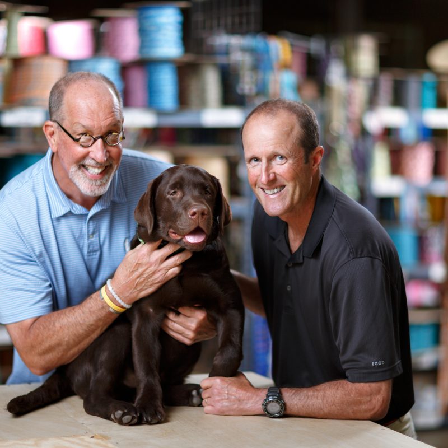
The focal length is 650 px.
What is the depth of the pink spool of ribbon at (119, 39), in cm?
432.4
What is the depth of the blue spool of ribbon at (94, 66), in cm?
414.1
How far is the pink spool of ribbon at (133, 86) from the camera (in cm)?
430.9
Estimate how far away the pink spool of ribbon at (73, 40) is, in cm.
418.8
